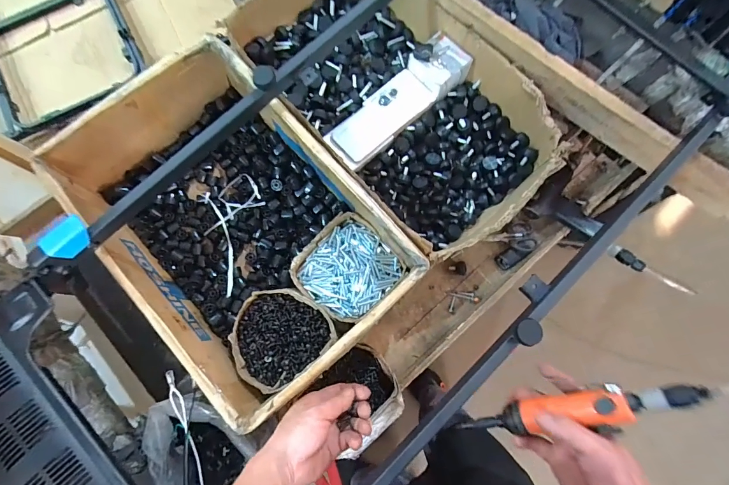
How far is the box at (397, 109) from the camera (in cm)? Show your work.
Opposite edges: (336, 154), (460, 48)
True size ≈ 29.5 cm
Apparent size = √((460 - 336)² + (154 - 48)²) = 163 px
Focal length ≈ 370 px
Depth = focal length · true size / apparent size = 370 · 29.5 / 163 = 67.0 cm
